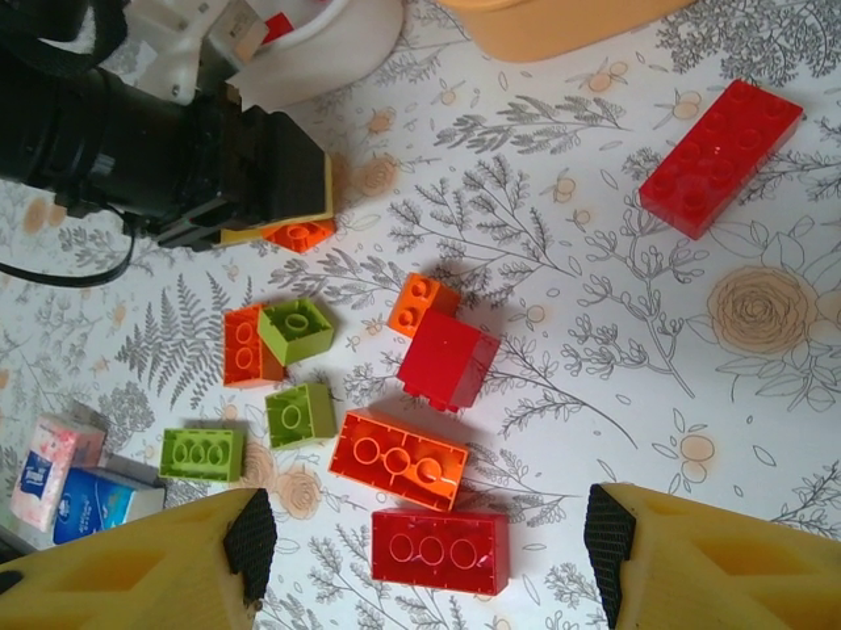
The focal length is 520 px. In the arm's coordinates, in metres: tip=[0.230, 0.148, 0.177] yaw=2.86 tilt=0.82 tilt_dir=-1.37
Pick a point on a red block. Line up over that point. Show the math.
Red block: at (448, 360)
Where the gripper would land: (587, 475)
Error right in the image: about -0.054 m
Error up in the image: about 0.054 m
Image right, in the arm's axes = (cos(yaw), sin(yaw)) = (cos(2.86), sin(2.86)) = (-0.961, 0.278)
Image up, in the arm's axes = (-sin(yaw), cos(yaw)) = (-0.278, -0.961)
Move = error right * image right + error up * image up = -0.054 * (-0.961, 0.278) + 0.054 * (-0.278, -0.961) = (0.037, -0.067) m
Goal = tip + move = (0.230, 0.148) + (0.037, -0.067) = (0.267, 0.081) m
Length of the move = sqrt(0.037^2 + (-0.067)^2) = 0.077 m
Lined up before moving (within 0.02 m)? 0.077 >= 0.02, so no
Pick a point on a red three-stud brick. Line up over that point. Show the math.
Red three-stud brick: at (440, 549)
Where the gripper would land: (587, 475)
Error right in the image: about -0.066 m
Error up in the image: about -0.032 m
Image right, in the arm's axes = (cos(yaw), sin(yaw)) = (cos(2.86), sin(2.86)) = (-0.961, 0.278)
Image up, in the arm's axes = (-sin(yaw), cos(yaw)) = (-0.278, -0.961)
Move = error right * image right + error up * image up = -0.066 * (-0.961, 0.278) + (-0.032) * (-0.278, -0.961) = (0.072, 0.012) m
Goal = tip + move = (0.230, 0.148) + (0.072, 0.012) = (0.302, 0.160) m
Length of the move = sqrt(0.072^2 + 0.012^2) = 0.073 m
Lined up before moving (within 0.02 m)? 0.073 >= 0.02, so no
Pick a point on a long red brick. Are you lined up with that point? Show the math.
Long red brick: at (720, 155)
Where the gripper would land: (587, 475)
Error right in the image: about 0.073 m
Error up in the image: about 0.133 m
Image right, in the arm's axes = (cos(yaw), sin(yaw)) = (cos(2.86), sin(2.86)) = (-0.961, 0.278)
Image up, in the arm's axes = (-sin(yaw), cos(yaw)) = (-0.278, -0.961)
Move = error right * image right + error up * image up = 0.073 * (-0.961, 0.278) + 0.133 * (-0.278, -0.961) = (-0.107, -0.108) m
Goal = tip + move = (0.230, 0.148) + (-0.107, -0.108) = (0.123, 0.040) m
Length of the move = sqrt((-0.107)^2 + (-0.108)^2) = 0.152 m
Lined up (within 0.02 m)? 0.152 >= 0.02, so no
